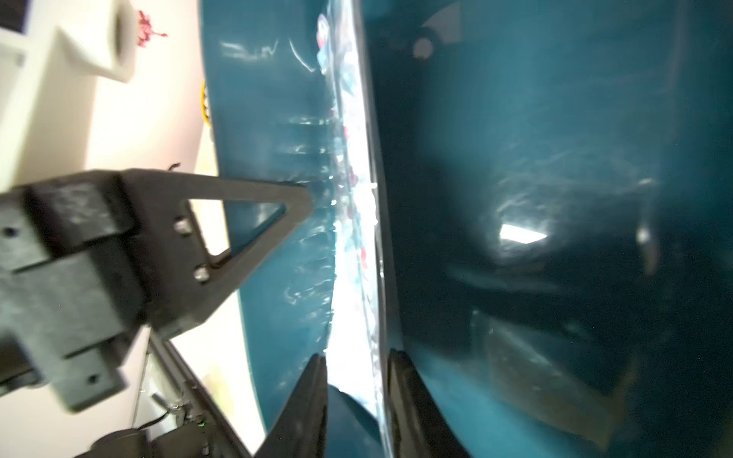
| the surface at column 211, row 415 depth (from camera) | 38.6 centimeters. |
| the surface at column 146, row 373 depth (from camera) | 55.6 centimeters. |
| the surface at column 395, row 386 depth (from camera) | 8.1 centimeters. |
